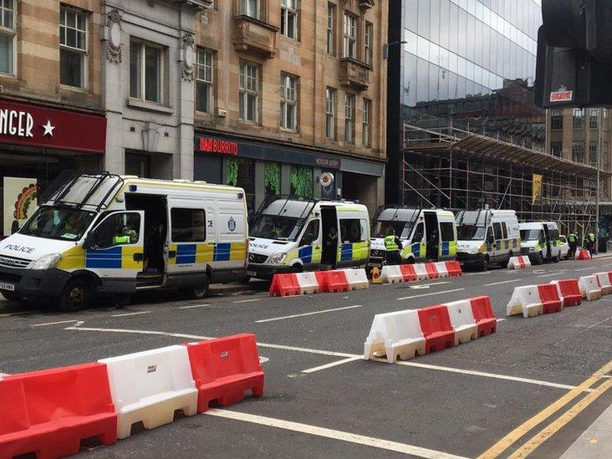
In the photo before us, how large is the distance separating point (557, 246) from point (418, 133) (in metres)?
11.4

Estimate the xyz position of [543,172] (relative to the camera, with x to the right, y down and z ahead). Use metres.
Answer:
(17.52, -4.19, 54.66)

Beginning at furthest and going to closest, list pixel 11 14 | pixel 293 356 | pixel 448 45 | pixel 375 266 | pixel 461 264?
1. pixel 448 45
2. pixel 461 264
3. pixel 375 266
4. pixel 11 14
5. pixel 293 356

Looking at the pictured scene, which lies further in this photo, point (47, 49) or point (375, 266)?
point (375, 266)

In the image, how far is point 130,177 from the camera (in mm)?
16154

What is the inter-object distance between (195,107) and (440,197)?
1940cm

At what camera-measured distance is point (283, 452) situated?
5.85m

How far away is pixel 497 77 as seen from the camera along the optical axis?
169 feet

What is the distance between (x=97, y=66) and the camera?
2150cm

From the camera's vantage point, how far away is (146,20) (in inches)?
906

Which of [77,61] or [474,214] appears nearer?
[77,61]

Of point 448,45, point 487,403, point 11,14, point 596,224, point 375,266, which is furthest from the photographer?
point 596,224

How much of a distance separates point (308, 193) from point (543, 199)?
95.3ft

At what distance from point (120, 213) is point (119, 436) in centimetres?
1001

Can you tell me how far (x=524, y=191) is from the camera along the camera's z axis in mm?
52612

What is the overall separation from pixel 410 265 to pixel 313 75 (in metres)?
10.5

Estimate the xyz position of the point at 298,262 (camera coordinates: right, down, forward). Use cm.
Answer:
(-21, 97, 2144)

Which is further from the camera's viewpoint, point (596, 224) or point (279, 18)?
point (596, 224)

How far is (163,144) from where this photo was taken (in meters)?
23.8

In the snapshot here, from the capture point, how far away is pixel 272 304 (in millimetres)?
16470

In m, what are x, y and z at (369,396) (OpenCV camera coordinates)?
(0.67, 1.78, 7.87)

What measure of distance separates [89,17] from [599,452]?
19375 mm

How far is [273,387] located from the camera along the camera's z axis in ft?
26.6
